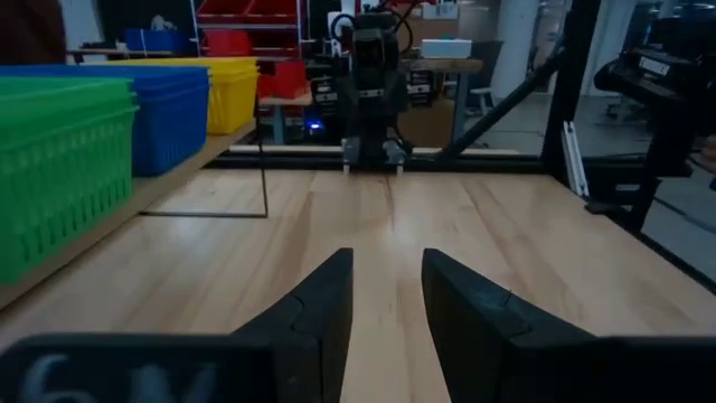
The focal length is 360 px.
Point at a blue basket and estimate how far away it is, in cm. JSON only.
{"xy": [145, 39], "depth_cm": 412.7}
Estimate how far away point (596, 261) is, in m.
0.451
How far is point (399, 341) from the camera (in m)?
0.323
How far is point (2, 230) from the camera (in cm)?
15.7
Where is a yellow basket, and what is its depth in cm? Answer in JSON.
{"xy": [232, 71], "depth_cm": 39.7}
